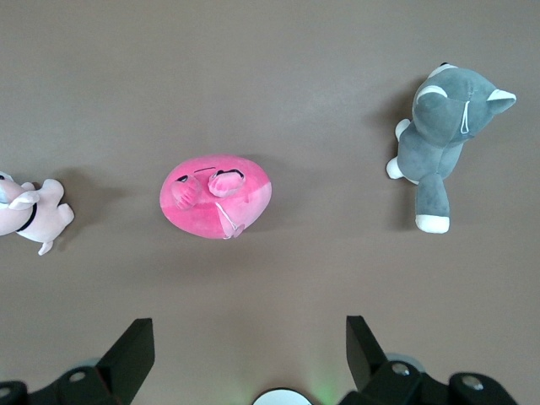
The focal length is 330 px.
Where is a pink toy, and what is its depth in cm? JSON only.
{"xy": [214, 194], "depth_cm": 46.0}
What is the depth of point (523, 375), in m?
0.695
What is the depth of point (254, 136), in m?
0.623
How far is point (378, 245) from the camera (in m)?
0.654
